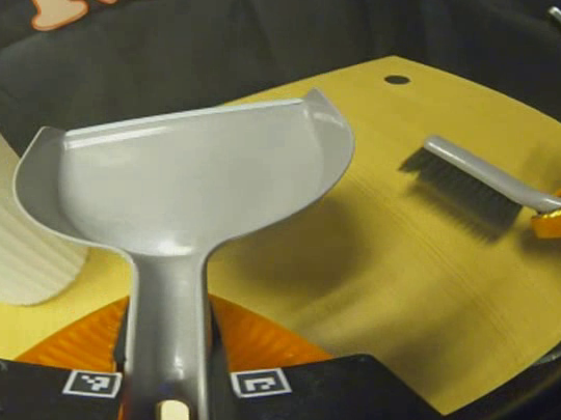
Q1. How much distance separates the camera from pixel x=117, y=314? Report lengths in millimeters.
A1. 107

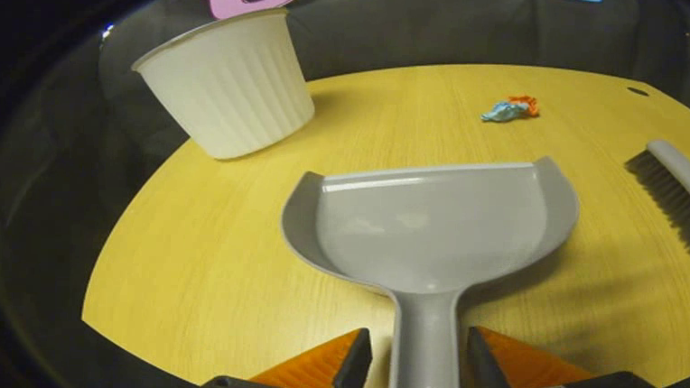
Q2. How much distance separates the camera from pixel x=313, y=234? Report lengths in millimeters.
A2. 207

